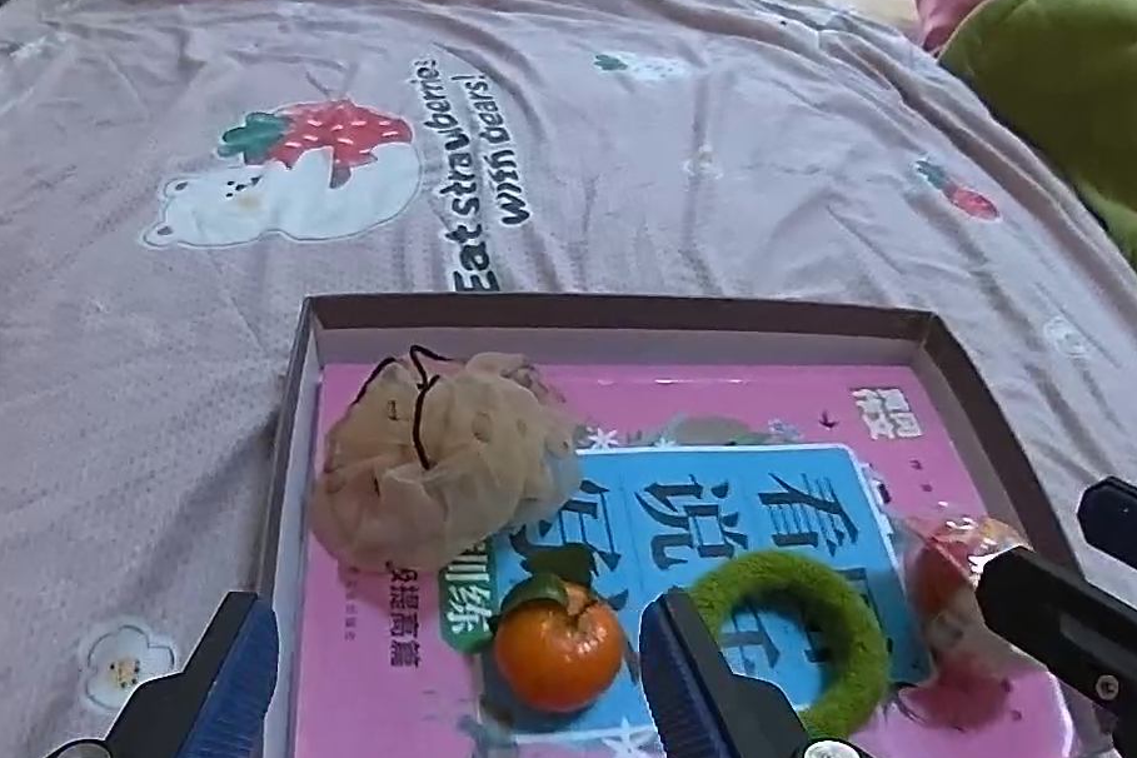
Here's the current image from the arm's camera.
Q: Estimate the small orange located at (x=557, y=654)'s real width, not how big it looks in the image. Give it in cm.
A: Just about 3.8 centimeters.
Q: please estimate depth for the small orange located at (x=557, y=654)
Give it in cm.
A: I'd say 21.4 centimeters.
